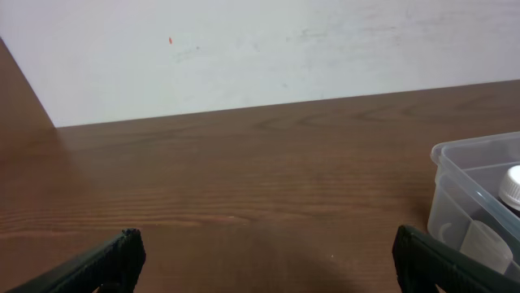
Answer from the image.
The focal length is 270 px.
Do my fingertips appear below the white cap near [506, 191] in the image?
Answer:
Yes.
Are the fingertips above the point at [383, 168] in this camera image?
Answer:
No.
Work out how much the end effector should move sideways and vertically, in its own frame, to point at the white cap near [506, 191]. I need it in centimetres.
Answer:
To center the white cap near [506, 191] on the tool axis, the gripper moves 17.1 cm to the right and 3.6 cm down.
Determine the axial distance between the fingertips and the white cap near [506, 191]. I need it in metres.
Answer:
0.080 m in the pointing direction.
